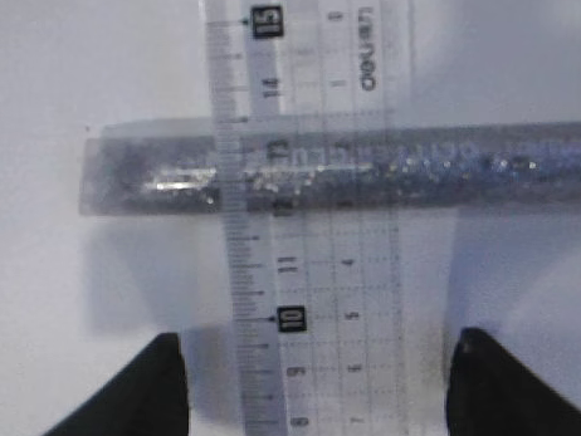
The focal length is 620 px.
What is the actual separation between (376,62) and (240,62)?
2.4 centimetres

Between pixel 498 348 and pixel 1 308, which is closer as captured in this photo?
pixel 498 348

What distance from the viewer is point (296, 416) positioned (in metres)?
0.12

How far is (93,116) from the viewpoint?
0.12 m

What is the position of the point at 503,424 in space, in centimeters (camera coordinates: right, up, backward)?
(3.1, -3.0, -8.9)

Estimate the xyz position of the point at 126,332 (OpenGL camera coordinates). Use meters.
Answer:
(-0.033, -0.023, -0.128)

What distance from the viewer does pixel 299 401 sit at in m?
0.12

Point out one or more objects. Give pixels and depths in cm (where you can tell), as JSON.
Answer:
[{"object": "clear flat plastic ruler", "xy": [318, 268]}, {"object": "silver glitter glue tube", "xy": [369, 167], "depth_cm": 10.6}]

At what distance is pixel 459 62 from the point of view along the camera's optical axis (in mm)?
110

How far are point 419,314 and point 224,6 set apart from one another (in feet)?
0.23

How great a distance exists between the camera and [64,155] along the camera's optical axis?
0.397 feet

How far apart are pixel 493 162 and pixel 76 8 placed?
79mm

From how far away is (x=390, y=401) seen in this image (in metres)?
0.12

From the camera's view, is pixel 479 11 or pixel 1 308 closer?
pixel 479 11

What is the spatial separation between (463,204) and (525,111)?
2.1 cm

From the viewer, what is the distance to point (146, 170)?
4.29 inches

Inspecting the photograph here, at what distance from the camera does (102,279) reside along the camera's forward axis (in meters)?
0.13
